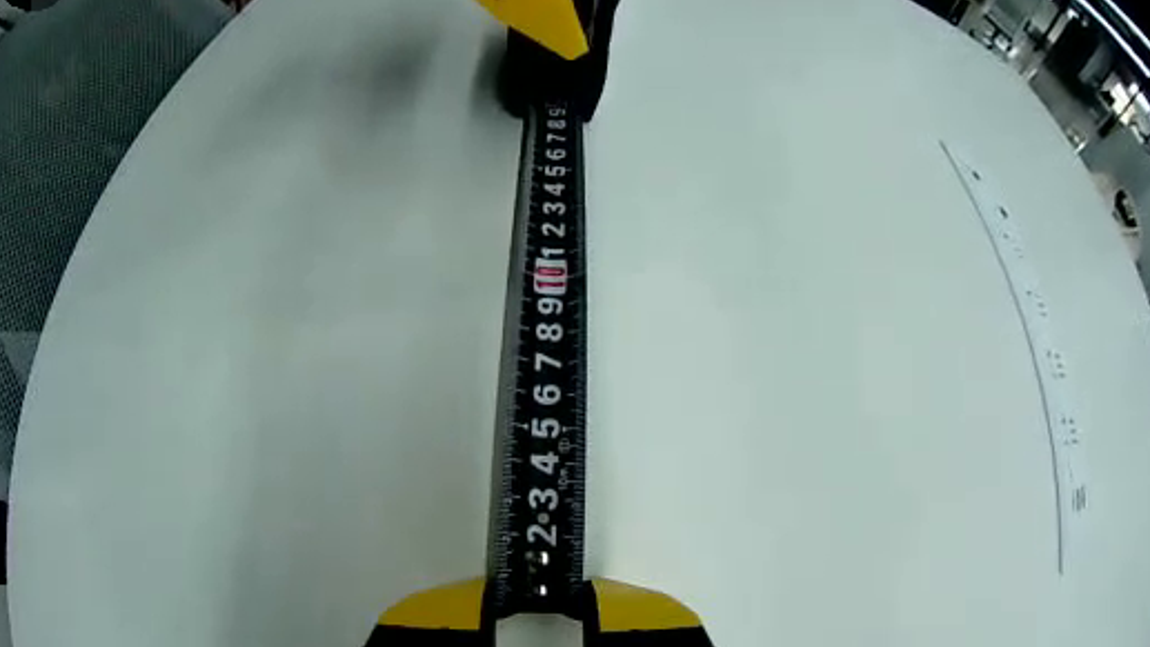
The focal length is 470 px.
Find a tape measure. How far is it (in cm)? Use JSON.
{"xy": [534, 532], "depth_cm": 11.4}
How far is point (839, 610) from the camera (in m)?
0.123
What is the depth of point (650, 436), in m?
0.144
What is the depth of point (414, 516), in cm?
13.3
